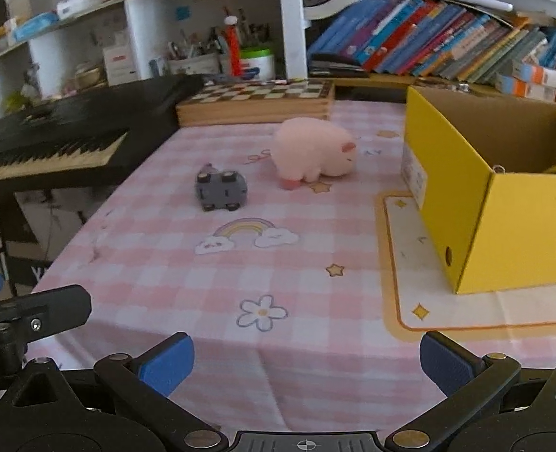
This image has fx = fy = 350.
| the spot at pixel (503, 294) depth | 0.259 m. |
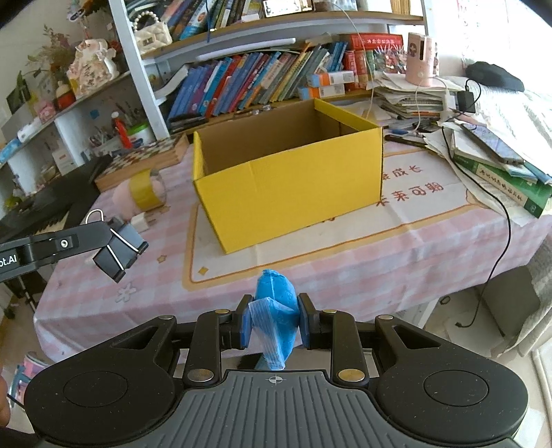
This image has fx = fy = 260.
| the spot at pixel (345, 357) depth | 0.063 m. |
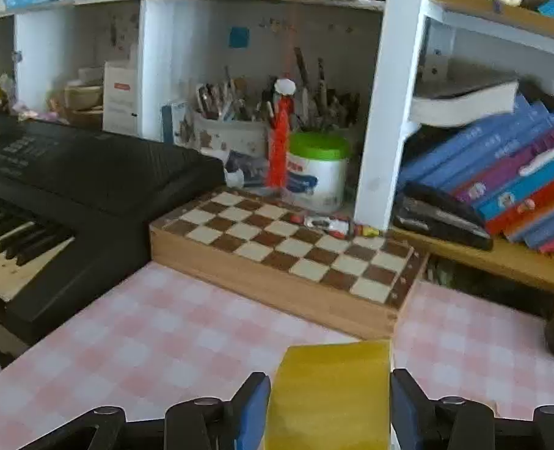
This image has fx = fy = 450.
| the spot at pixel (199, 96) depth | 0.738 m. |
